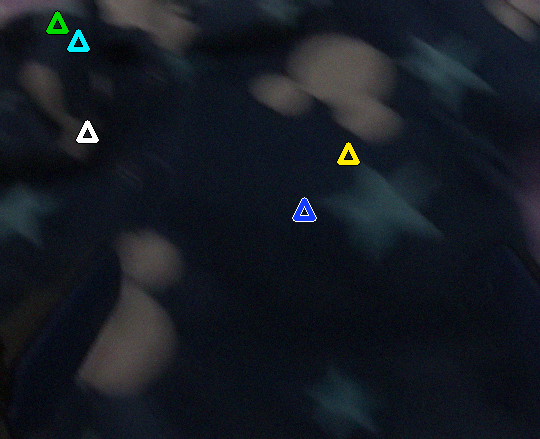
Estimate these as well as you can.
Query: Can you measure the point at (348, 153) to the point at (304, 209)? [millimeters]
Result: 42 mm.
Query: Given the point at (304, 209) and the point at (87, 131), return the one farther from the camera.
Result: The point at (87, 131).
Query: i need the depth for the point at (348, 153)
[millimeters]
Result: 243 mm.
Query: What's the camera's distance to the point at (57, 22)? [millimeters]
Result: 299 mm.
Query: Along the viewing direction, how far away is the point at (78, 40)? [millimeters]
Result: 289 mm.
